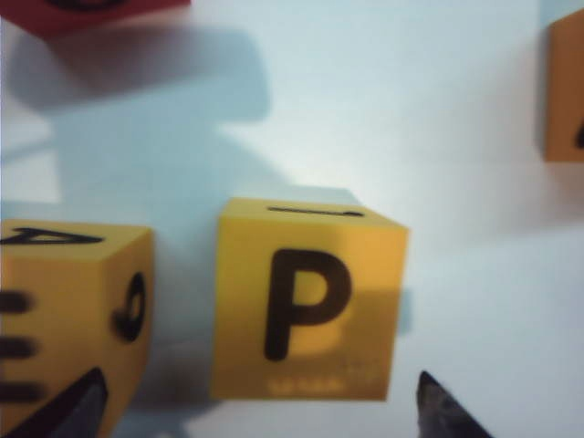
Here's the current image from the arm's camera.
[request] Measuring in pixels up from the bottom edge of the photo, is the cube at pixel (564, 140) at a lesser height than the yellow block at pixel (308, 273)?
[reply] No
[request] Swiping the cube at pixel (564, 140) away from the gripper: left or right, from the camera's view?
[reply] Right
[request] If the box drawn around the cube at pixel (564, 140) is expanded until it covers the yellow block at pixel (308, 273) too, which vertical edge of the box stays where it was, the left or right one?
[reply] Right
